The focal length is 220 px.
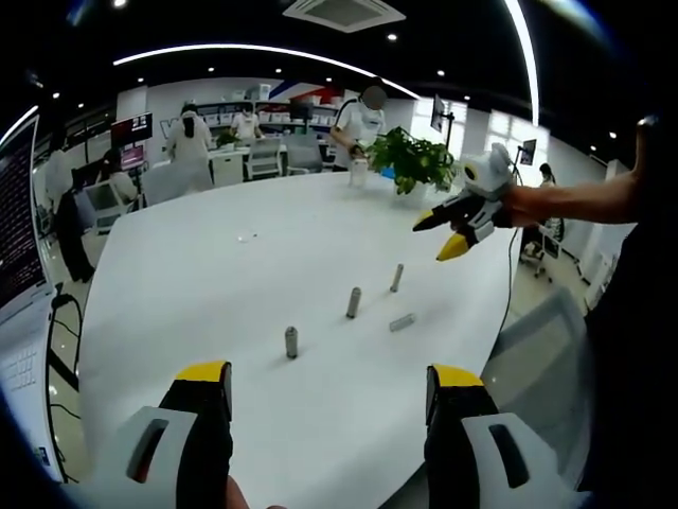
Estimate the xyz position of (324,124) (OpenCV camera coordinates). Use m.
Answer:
(-0.224, -3.630, 5.007)

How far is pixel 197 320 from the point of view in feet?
1.026

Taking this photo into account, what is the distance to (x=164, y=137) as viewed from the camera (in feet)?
11.364

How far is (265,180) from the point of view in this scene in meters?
1.095

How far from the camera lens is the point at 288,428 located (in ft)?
0.657

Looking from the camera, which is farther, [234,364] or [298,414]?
[234,364]

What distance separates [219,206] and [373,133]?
132.9 cm

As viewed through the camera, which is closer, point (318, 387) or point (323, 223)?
point (318, 387)

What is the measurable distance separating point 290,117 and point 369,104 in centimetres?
277.2

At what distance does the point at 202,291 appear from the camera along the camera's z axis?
0.372 meters

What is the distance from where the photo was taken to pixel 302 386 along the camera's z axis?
25.1cm

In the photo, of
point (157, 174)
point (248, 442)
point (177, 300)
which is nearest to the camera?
point (248, 442)

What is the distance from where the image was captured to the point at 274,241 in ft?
1.813

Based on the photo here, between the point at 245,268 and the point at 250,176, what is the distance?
2713 millimetres

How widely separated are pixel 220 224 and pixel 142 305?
366 millimetres

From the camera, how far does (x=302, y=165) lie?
2.136 m

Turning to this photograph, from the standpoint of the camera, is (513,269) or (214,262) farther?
(513,269)

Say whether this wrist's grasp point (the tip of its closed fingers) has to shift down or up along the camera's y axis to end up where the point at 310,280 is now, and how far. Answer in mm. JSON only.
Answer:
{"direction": "up", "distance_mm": 27}

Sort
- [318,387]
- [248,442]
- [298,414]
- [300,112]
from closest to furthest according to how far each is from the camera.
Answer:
[248,442], [298,414], [318,387], [300,112]

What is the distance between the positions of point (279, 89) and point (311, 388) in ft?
21.068

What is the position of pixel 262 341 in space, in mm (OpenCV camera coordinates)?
(-104, 113, 302)

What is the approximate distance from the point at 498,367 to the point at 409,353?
200 millimetres

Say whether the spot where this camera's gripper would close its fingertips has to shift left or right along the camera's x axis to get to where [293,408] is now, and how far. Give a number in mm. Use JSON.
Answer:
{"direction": "left", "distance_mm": 50}

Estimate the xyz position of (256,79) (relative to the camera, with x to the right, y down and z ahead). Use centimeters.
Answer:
(-192.1, -466.0, 394.4)

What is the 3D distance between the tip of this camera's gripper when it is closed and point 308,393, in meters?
0.166

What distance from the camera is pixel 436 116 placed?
5.381 ft

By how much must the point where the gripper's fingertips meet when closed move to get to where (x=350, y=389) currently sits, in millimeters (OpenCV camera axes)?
(18, 101, 137)
